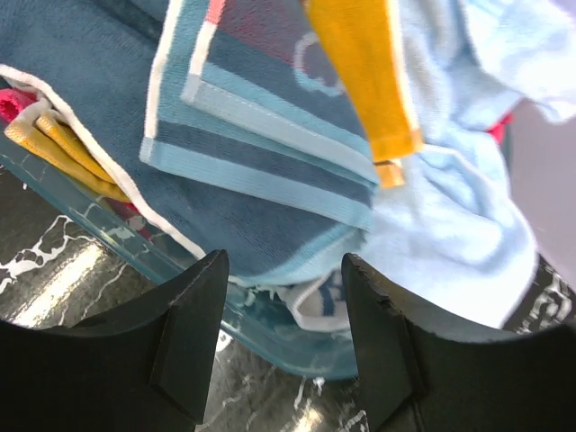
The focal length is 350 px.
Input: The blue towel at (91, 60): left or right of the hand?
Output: left
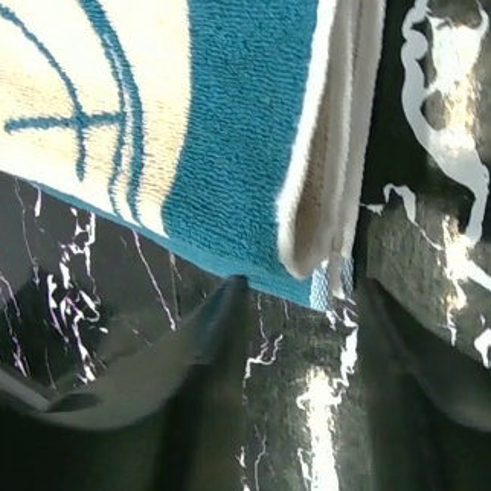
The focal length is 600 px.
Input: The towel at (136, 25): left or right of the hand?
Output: left
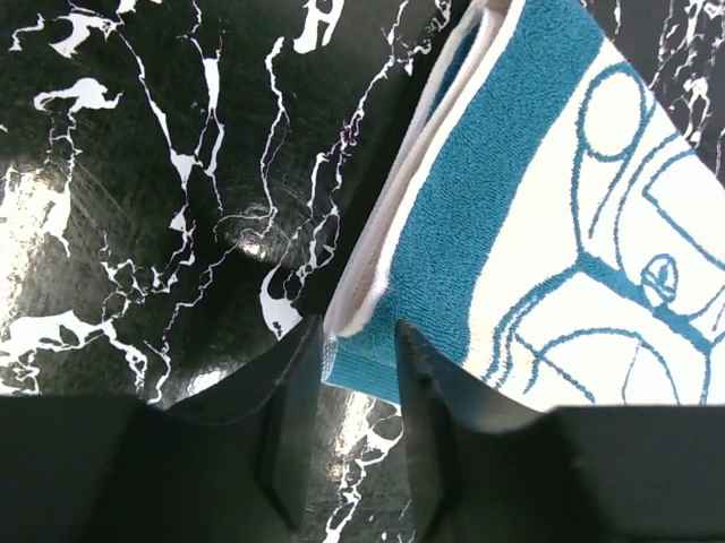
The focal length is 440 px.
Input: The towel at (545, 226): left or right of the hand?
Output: right
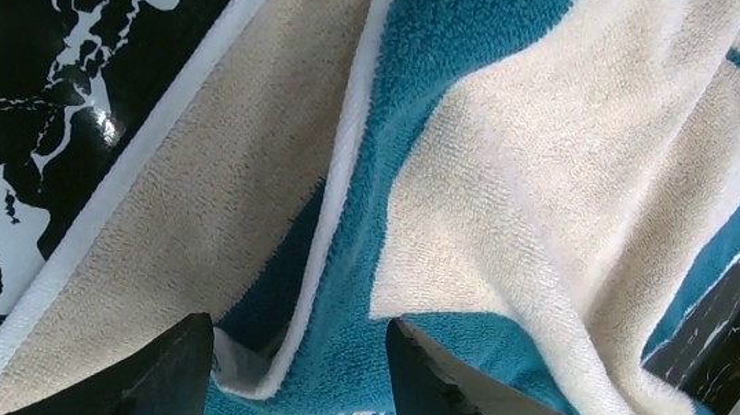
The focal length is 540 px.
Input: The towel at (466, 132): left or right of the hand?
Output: right
